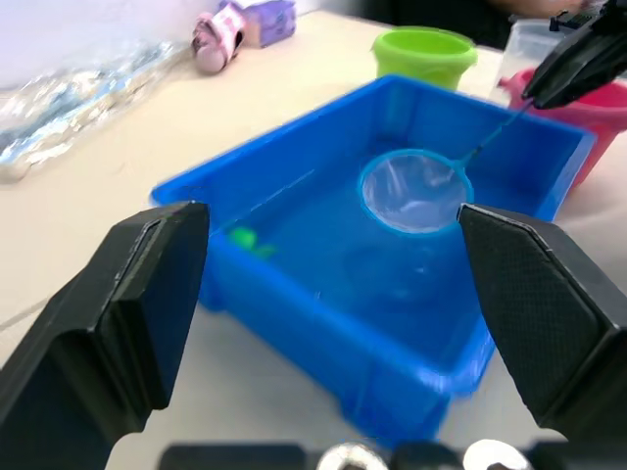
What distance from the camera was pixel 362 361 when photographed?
0.171 metres

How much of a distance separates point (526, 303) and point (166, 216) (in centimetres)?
7.0

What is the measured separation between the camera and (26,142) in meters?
0.405

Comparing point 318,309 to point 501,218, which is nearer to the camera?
point 501,218

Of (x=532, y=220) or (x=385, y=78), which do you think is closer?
(x=532, y=220)

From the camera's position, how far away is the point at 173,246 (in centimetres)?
7.1

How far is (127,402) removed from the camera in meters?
0.063

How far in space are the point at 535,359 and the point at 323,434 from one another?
6.34 inches

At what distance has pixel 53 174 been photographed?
15.66 inches

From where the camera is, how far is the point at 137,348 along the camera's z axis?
0.062m

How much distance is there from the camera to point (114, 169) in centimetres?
40.9

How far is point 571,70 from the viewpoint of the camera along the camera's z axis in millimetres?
232

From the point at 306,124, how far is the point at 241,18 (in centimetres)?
47.5

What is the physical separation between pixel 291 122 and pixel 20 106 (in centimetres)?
36.6

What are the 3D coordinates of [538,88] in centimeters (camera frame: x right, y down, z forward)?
(14.3, -9.0, 24.2)

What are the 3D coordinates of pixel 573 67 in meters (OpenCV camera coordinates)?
(0.159, -0.100, 0.232)

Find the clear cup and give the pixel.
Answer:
(537,39)
